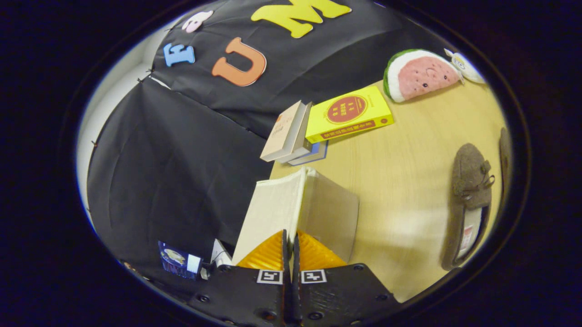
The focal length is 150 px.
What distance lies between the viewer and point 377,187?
10.67 inches

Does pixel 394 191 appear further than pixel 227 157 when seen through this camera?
No

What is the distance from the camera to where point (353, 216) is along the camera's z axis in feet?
0.82

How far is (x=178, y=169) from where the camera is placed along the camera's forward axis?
789 mm

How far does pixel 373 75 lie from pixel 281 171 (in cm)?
65.7

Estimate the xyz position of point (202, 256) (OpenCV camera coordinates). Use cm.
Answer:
(-75.2, 83.9, 75.7)

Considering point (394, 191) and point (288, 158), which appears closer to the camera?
point (394, 191)

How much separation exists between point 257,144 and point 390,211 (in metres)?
0.97

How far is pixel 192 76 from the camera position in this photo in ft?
2.02

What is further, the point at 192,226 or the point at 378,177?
the point at 192,226

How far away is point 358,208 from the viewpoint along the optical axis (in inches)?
10.69

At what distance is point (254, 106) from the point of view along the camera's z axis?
2.664ft

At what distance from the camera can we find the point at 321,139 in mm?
442

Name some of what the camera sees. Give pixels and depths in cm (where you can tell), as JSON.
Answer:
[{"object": "watermelon-slice plush", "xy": [420, 72]}, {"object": "light wood tabletop", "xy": [409, 150], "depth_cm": 24.7}]

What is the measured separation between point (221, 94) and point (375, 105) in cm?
90.0

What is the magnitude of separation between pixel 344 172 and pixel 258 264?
1.084 feet

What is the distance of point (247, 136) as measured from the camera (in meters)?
1.00

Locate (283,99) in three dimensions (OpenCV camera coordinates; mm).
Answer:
(-68, -426, 732)
